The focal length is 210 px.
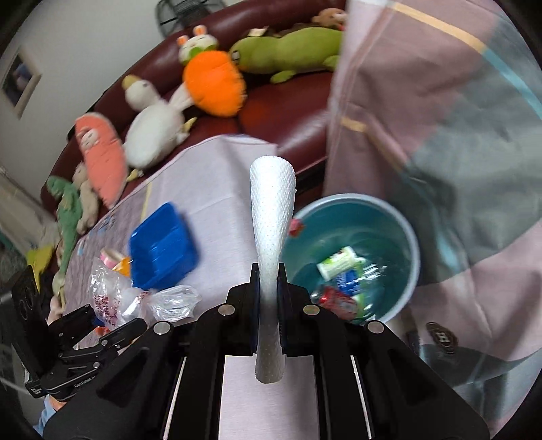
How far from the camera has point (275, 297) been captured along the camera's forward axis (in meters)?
0.101

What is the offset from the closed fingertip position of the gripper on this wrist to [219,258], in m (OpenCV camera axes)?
(-0.073, 0.023, 0.173)

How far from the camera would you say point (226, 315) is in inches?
2.92

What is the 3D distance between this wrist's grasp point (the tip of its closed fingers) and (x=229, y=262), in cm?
17.4

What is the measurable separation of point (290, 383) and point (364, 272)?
0.298 m

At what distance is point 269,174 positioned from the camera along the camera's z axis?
126 mm

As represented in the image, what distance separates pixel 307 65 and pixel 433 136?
1.940 feet

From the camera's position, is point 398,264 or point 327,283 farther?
point 327,283

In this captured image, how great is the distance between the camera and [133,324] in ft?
0.472

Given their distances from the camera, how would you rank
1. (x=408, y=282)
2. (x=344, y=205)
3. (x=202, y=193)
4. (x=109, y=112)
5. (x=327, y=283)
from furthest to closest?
(x=109, y=112), (x=327, y=283), (x=202, y=193), (x=344, y=205), (x=408, y=282)

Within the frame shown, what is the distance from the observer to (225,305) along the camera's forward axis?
0.080 metres

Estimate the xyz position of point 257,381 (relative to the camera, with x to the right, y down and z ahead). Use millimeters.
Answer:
(-12, 193, 191)

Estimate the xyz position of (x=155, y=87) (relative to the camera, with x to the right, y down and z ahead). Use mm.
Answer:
(-534, -623, 739)

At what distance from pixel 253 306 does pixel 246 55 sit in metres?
0.809

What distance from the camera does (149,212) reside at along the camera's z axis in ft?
1.506

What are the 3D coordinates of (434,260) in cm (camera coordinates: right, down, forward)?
(21.4, 5.4, 20.1)

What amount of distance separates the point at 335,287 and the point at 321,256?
8.3cm

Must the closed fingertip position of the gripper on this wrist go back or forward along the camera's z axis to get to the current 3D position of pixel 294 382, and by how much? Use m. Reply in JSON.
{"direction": "forward", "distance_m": 0.064}

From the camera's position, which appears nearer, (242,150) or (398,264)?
(398,264)

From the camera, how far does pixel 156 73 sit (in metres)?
0.700

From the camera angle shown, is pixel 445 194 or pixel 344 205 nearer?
pixel 445 194

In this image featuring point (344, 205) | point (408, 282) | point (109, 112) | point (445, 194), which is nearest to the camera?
point (445, 194)

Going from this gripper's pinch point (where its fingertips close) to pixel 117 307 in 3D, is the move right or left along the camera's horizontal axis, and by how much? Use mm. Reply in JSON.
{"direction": "left", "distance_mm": 146}

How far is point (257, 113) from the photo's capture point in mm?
640

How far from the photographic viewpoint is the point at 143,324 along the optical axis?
0.150 m

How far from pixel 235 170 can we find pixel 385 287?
0.414 meters

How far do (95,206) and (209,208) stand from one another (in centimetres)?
89.4
